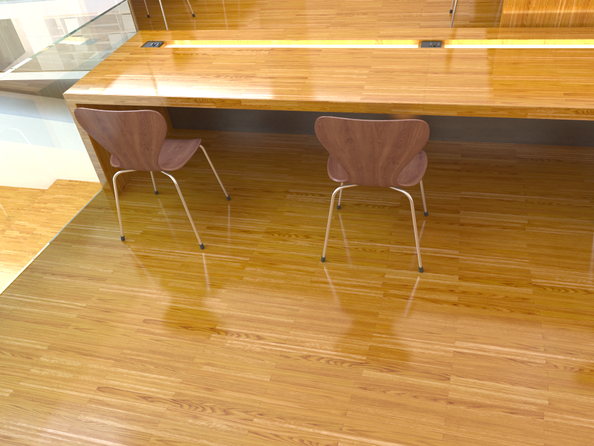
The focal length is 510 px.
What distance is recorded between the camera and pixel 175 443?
165 centimetres

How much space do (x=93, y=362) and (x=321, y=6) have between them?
2781 millimetres

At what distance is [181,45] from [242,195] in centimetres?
86

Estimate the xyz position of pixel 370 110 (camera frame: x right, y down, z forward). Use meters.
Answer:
(0.29, -0.44, 2.00)

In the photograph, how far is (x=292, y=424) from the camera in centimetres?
166

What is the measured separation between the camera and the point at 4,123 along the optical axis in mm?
2146

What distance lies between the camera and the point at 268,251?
2286 mm

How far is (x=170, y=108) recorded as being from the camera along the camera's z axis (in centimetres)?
313

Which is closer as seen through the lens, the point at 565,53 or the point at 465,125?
the point at 565,53

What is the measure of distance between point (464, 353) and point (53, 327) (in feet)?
5.22

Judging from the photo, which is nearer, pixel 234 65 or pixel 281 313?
pixel 281 313

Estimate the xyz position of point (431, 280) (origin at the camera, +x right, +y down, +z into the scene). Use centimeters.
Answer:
(54, 23, 206)

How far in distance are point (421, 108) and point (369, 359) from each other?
37.3 inches

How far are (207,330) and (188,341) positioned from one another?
82mm

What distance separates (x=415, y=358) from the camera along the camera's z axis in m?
1.80

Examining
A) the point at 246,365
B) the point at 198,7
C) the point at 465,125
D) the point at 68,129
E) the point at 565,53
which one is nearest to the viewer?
the point at 246,365

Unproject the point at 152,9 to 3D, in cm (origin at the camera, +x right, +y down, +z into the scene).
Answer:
(-110, -162, 391)

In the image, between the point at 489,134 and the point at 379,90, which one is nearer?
the point at 379,90

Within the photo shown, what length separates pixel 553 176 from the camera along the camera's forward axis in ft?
8.18

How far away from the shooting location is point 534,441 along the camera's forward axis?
5.05 feet

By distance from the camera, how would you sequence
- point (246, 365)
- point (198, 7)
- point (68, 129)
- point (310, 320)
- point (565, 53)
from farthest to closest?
1. point (198, 7)
2. point (68, 129)
3. point (565, 53)
4. point (310, 320)
5. point (246, 365)

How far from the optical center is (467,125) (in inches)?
108

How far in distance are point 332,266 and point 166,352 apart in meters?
0.75
